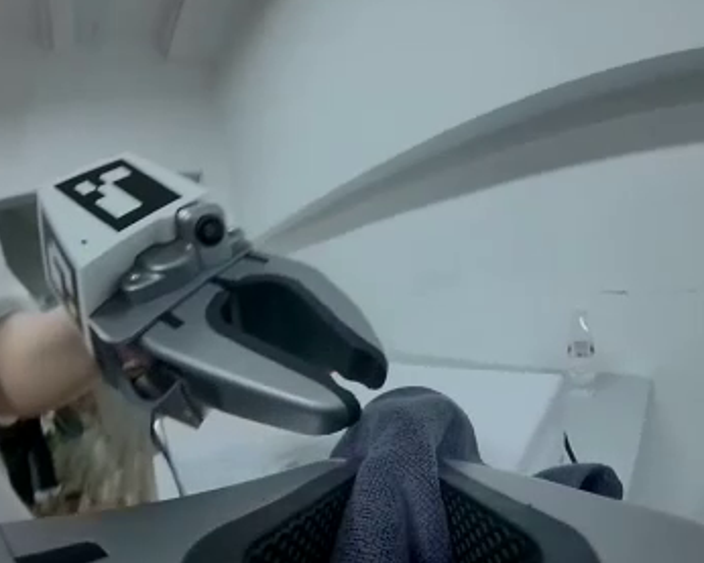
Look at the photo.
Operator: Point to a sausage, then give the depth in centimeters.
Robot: Not in this picture
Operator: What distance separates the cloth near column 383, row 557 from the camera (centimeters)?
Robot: 6.1 cm
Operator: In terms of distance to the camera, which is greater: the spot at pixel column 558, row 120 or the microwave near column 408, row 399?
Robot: No microwave in this image
